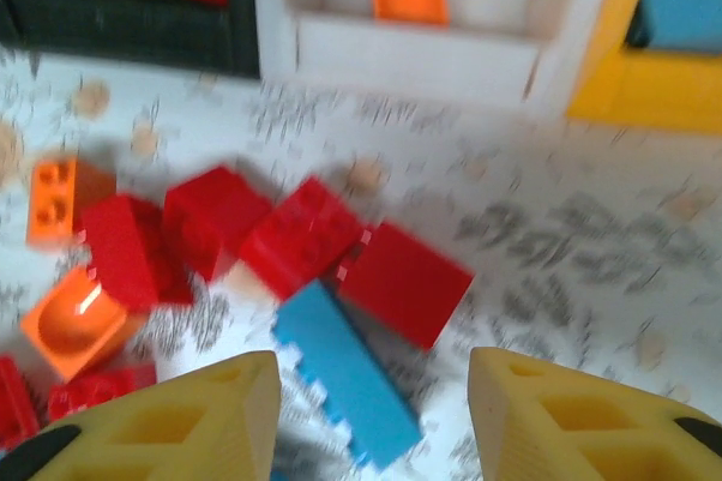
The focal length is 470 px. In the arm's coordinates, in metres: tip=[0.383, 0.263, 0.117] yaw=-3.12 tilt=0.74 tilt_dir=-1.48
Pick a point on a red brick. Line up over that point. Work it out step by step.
Red brick: pixel (402, 283)
Going straight down, the gripper lands at: (388, 355)
Gap right in the image ≈ 0.007 m
Gap up in the image ≈ 0.025 m
Image right, in the arm's axes = (cos(yaw), sin(yaw)) = (cos(-3.12), sin(-3.12)) = (-1.000, -0.022)
Image up, in the arm's axes = (-sin(yaw), cos(yaw)) = (0.022, -1.000)
Move = gap right × image right + gap up × image up = 0.007 × (-1.000, -0.022) + 0.025 × (0.022, -1.000) = (-0.006, -0.025) m
Target = tip + move = (0.383, 0.263) + (-0.006, -0.025) = (0.377, 0.238) m
Distance to move = √((-0.006)² + (-0.025)²) = 0.026 m
Lined up before the move (within 0.02 m)? 0.026 ≥ 0.02, so no
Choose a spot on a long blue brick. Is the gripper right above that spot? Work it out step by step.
Long blue brick: pixel (343, 373)
Going straight down, the gripper lands at: (388, 355)
Gap right in the image ≈ -0.014 m
Gap up in the image ≈ -0.005 m
Image right, in the arm's axes = (cos(yaw), sin(yaw)) = (cos(-3.12), sin(-3.12)) = (-1.000, -0.022)
Image up, in the arm's axes = (-sin(yaw), cos(yaw)) = (0.022, -1.000)
Move = gap right × image right + gap up × image up = -0.014 × (-1.000, -0.022) + (-0.005) × (0.022, -1.000) = (0.014, 0.005) m
Target = tip + move = (0.383, 0.263) + (0.014, 0.005) = (0.397, 0.268) m
Distance to move = √(0.014² + 0.005²) = 0.015 m
Lined up (within 0.02 m)? 0.015 < 0.02, so yes
